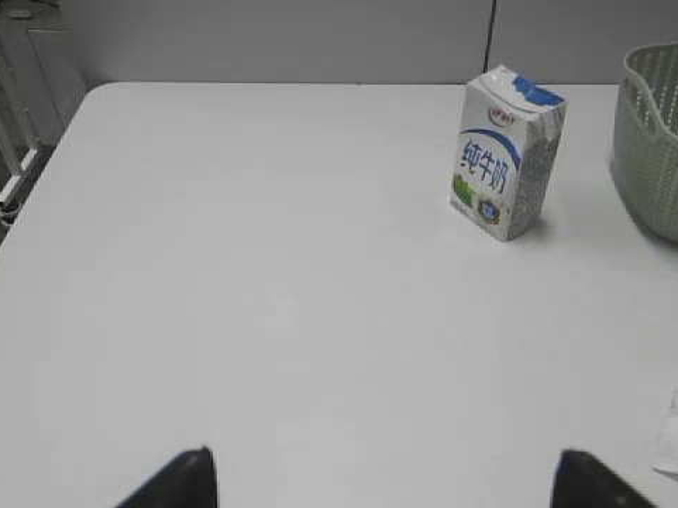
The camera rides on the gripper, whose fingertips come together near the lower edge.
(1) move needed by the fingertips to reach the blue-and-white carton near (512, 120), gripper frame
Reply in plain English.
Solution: Move the gripper 9.0 centimeters right, 3.4 centimeters up and 37.9 centimeters forward.
